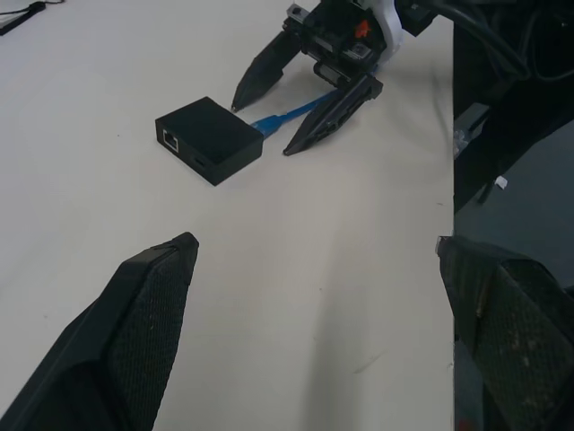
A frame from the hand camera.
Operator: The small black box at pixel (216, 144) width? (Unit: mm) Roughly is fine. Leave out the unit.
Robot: 58
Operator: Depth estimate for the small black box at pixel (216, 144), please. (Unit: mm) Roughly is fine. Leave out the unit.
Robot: 216
